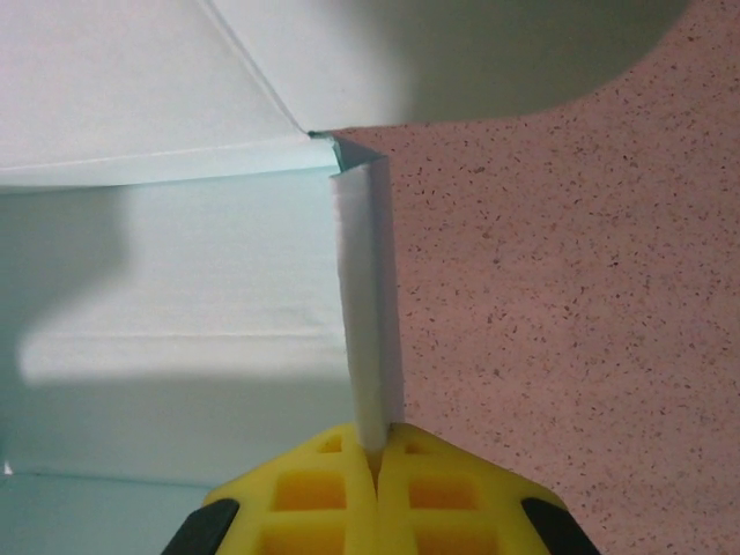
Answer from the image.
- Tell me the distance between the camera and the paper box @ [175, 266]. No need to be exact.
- 0.15 m
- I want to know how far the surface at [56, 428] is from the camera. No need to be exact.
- 0.16 m
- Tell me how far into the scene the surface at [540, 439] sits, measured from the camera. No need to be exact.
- 0.26 m
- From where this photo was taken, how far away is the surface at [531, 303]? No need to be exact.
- 0.28 m
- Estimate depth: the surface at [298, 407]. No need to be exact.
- 0.14 m
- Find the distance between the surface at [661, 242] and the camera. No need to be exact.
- 0.28 m
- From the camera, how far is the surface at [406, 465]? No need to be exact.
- 0.07 m
